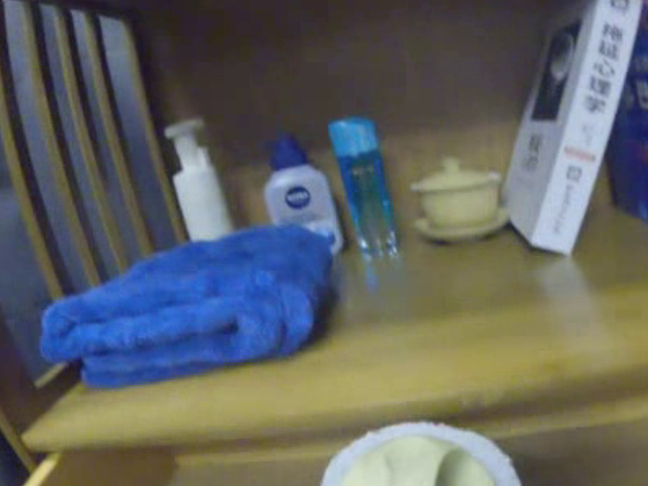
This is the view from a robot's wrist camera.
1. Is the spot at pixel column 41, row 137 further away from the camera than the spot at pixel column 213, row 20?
no
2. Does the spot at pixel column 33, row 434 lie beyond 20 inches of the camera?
no
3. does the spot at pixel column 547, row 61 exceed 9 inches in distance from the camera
yes
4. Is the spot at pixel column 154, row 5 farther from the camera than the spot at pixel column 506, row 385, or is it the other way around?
spot at pixel column 154, row 5
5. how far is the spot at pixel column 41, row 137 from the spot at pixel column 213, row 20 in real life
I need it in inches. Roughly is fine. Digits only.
10
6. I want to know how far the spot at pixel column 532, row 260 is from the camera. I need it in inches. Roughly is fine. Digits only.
15
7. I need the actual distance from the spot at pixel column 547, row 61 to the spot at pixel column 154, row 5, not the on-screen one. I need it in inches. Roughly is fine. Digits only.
17
